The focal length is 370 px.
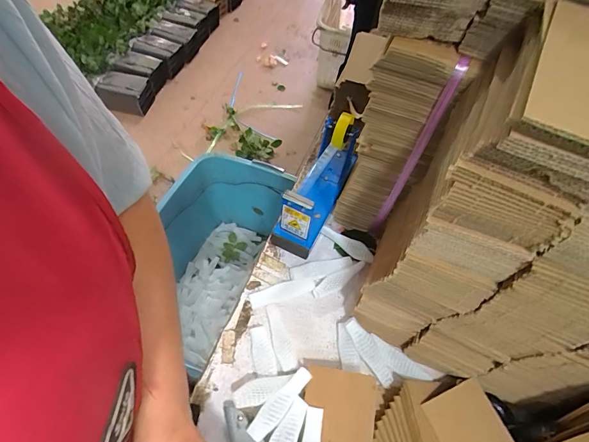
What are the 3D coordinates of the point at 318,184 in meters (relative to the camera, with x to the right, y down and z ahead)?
(0.039, -0.059, 0.589)

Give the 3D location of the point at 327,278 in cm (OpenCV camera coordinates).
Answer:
(4.6, 8.0, 50.9)

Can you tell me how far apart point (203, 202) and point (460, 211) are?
130.2cm

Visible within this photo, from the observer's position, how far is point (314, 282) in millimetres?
508

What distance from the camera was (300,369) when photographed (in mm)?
422

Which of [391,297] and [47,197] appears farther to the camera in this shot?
[391,297]

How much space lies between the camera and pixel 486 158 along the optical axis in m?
0.236

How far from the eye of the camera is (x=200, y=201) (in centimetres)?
146.4

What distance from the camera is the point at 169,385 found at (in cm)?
29.5

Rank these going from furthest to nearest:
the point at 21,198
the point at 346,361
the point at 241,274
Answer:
the point at 241,274, the point at 346,361, the point at 21,198

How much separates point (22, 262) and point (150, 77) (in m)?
2.054

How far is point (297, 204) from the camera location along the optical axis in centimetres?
45.2

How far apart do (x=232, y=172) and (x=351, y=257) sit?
0.861m

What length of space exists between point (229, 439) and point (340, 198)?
1.077 feet

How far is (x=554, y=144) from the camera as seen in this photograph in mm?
201

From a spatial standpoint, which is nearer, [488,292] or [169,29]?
[488,292]

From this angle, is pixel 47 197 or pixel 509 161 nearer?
pixel 47 197

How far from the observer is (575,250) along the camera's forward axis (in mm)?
248

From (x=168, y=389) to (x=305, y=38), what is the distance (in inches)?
102.88

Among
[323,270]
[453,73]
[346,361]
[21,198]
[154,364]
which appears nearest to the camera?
[21,198]

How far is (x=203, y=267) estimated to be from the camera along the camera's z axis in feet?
4.489

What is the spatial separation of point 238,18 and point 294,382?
2.703 metres

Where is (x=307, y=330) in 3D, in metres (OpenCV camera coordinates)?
(0.017, 0.144, 0.480)
